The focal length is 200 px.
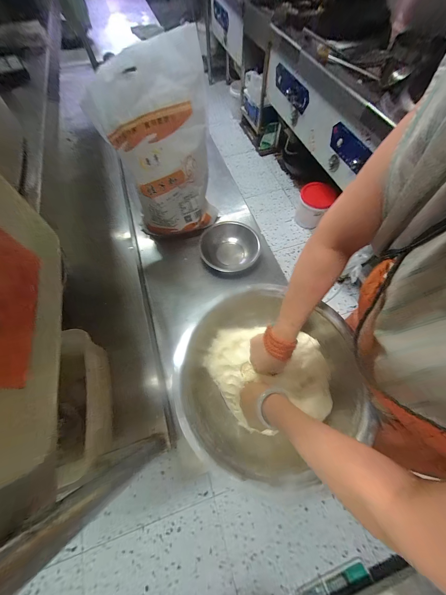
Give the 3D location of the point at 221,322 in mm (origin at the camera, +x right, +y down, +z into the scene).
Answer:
(-5, 66, 539)

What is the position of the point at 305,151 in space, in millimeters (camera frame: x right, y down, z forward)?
(646, -1139, 1599)

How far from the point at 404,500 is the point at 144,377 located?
1.647ft

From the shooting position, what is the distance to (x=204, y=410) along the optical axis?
45.0cm

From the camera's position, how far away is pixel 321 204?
4.601ft

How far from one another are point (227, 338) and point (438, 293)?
38.7cm

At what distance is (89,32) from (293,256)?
166.2cm

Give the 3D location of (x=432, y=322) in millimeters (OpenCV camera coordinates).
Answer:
(186, 22, 181)

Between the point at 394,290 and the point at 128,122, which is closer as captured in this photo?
the point at 394,290

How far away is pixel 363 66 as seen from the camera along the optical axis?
3.645 ft

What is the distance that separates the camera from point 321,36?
3.910 feet

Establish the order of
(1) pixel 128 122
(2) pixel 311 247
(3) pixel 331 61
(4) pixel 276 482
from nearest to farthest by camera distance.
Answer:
(2) pixel 311 247 → (4) pixel 276 482 → (1) pixel 128 122 → (3) pixel 331 61

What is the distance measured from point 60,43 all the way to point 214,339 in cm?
174.7

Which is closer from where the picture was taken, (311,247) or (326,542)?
(311,247)

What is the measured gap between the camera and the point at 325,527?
0.95 m

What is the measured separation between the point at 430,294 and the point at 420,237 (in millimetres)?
54

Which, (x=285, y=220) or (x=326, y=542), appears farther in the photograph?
(x=285, y=220)

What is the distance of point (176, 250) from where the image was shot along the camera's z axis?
0.68m

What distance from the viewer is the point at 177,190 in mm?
549

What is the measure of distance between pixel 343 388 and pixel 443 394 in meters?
0.37

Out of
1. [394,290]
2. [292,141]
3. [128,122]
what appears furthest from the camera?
[292,141]

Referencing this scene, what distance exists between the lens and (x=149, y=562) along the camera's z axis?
891mm

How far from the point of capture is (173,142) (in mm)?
485
